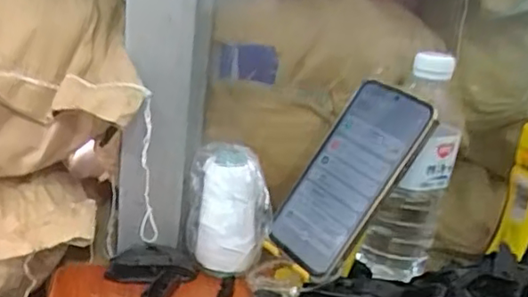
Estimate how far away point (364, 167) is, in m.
0.500
